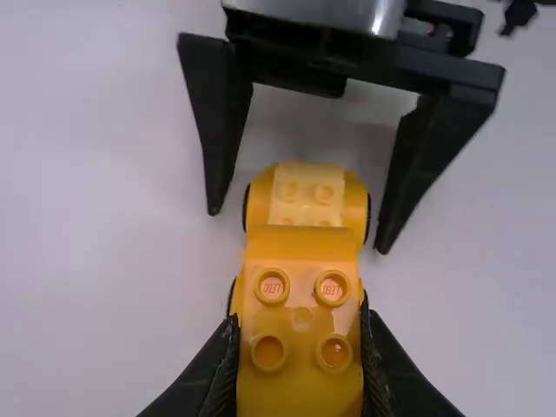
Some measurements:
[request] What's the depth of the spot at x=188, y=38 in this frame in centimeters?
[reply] 13 centimeters
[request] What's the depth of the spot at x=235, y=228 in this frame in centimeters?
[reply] 19 centimeters
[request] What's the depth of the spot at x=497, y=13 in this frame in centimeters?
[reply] 24 centimeters
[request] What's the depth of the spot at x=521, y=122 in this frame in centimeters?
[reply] 21 centimeters
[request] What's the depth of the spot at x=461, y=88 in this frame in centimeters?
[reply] 13 centimeters
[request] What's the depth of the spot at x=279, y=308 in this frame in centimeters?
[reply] 9 centimeters
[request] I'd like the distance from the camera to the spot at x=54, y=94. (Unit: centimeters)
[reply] 22 centimeters
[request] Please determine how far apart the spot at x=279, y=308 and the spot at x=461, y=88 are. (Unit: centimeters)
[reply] 11 centimeters
